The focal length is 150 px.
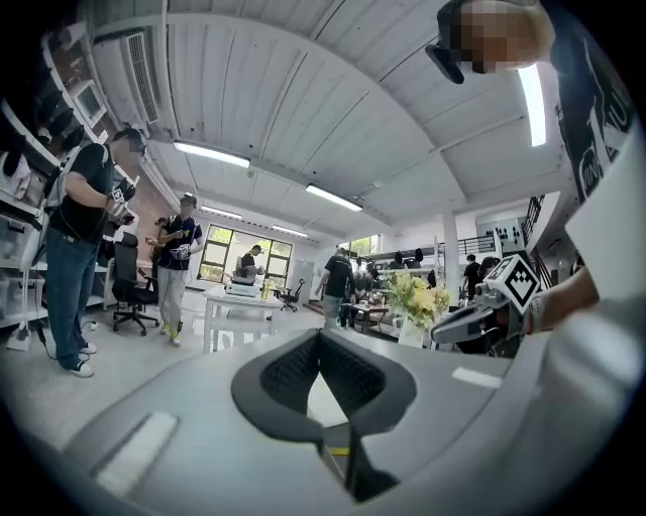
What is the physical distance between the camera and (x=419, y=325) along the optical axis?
1.131ft

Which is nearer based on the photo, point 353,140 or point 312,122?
point 312,122

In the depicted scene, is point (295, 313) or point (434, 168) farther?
point (295, 313)

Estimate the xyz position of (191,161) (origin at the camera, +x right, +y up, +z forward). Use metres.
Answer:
(-2.769, 2.025, 2.370)

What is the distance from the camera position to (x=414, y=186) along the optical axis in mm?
2585

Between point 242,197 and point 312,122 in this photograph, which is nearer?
point 312,122

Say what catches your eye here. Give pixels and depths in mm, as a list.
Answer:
- flowers (419, 298): 362 mm

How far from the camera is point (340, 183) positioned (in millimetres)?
2971

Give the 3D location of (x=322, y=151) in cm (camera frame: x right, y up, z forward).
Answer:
(4.3, 169.0, 218.6)

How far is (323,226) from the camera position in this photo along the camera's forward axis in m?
5.213

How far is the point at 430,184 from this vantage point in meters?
2.395

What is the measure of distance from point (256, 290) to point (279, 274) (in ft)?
13.191

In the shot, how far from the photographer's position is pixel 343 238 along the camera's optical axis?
5.341 m

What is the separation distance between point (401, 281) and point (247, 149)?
3017mm

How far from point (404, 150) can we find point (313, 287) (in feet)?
15.726

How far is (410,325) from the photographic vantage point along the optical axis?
36.5 cm

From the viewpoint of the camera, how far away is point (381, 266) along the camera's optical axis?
3733 millimetres

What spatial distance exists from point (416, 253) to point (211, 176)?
4.856 m
